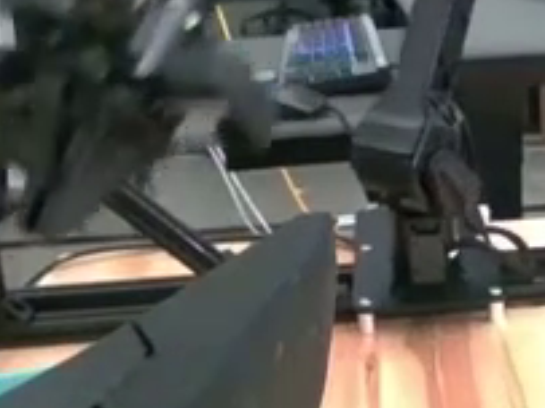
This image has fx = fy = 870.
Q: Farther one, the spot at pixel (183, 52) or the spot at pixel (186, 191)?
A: Ranking the spot at pixel (183, 52) and the spot at pixel (186, 191) by depth, the farther comes out as the spot at pixel (186, 191).
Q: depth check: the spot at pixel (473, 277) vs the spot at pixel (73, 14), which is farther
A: Seen from the camera, of the spot at pixel (473, 277) and the spot at pixel (73, 14) the further one is the spot at pixel (473, 277).
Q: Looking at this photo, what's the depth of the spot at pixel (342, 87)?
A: Along the camera's viewing axis, the spot at pixel (342, 87) is 1.124 m out.
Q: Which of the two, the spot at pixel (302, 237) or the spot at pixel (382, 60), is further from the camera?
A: Checking the spot at pixel (302, 237) against the spot at pixel (382, 60), the farther from the camera turns out to be the spot at pixel (382, 60).
